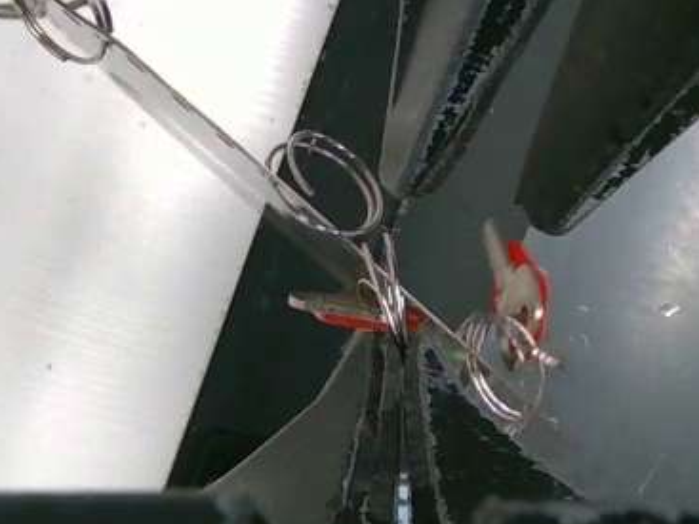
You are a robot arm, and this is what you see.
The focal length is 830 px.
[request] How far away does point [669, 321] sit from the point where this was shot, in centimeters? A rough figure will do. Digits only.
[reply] 43
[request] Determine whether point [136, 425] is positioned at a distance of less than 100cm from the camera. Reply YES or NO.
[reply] YES
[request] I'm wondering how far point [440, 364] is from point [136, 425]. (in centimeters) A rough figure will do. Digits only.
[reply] 30
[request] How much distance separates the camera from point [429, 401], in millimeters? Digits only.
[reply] 105
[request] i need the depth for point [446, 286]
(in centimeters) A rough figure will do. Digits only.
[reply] 41
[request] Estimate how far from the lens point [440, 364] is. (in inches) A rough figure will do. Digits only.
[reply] 5
